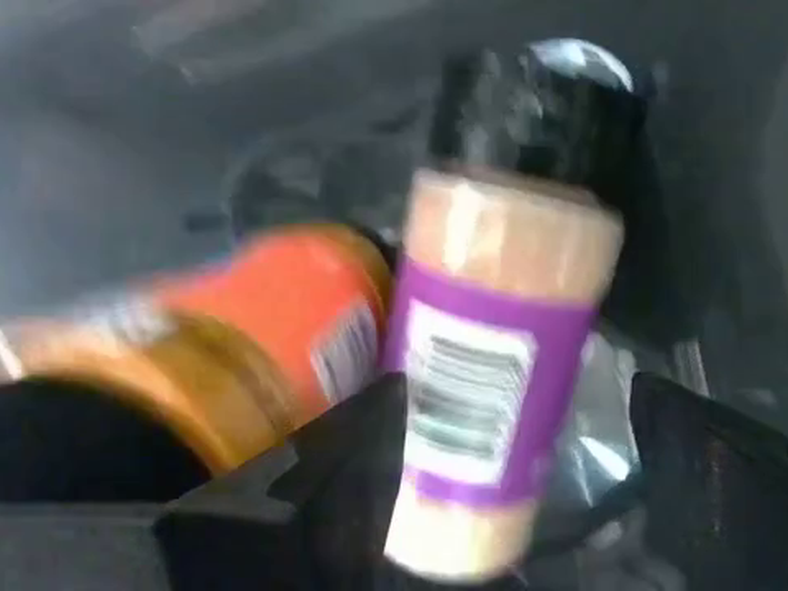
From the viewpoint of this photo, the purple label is 3.8 inches away.
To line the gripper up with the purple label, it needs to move 0.3 inches left.
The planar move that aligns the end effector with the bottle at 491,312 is 0.3 inches left and 0.8 inches up.
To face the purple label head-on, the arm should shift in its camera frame up.
